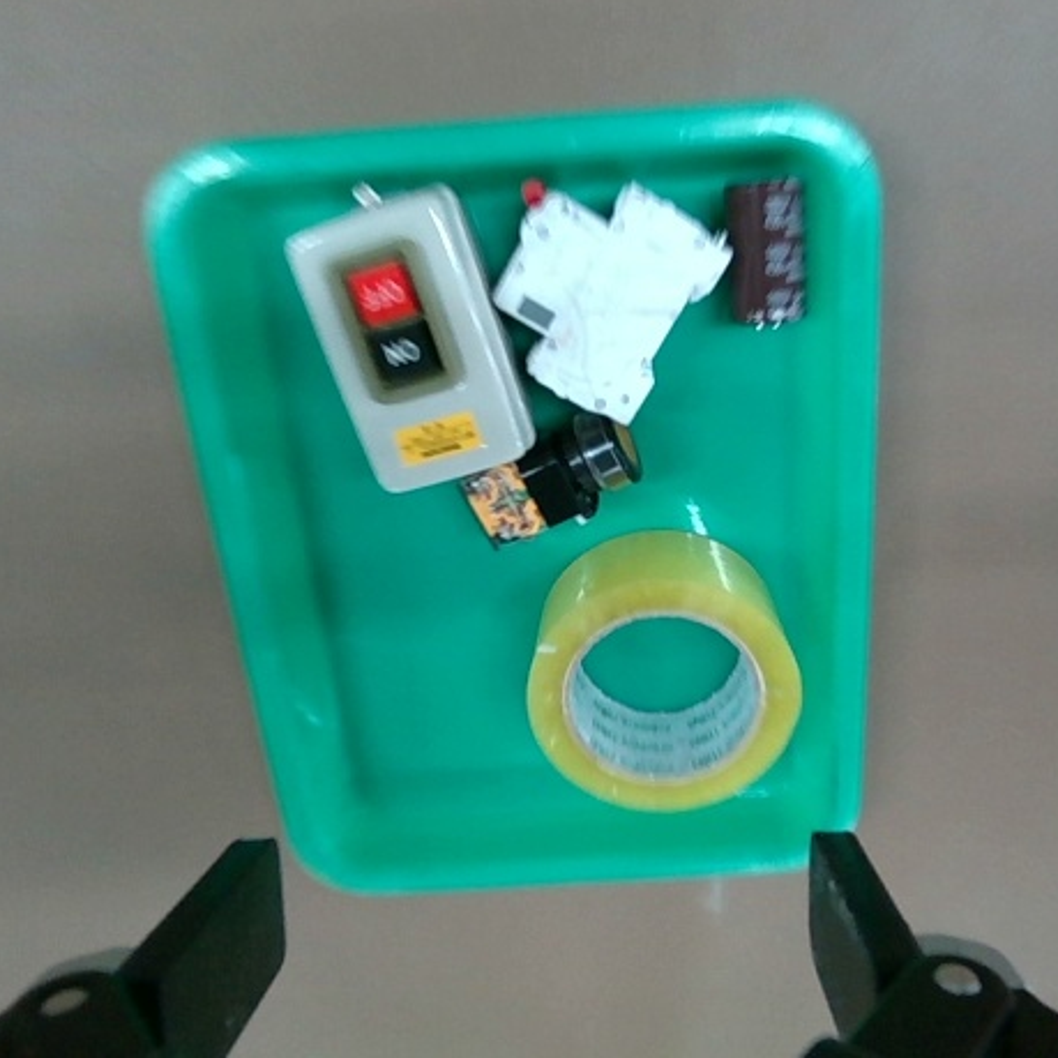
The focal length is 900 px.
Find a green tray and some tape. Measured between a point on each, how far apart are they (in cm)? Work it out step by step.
Green tray: pixel (386, 625), depth: about 40.4 cm
Tape: pixel (678, 759), depth: about 38.9 cm
Offset in the image plane: about 14.3 cm
Depth offset = 40.4 - 38.9 = 1.5 cm
Total distance = sqrt(offset in the image plane^2 + depth offset^2) = sqrt(14.3^2 + 1.5^2) = 14.4 cm
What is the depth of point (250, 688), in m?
0.38
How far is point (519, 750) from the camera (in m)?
0.43
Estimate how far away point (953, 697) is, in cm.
41.9
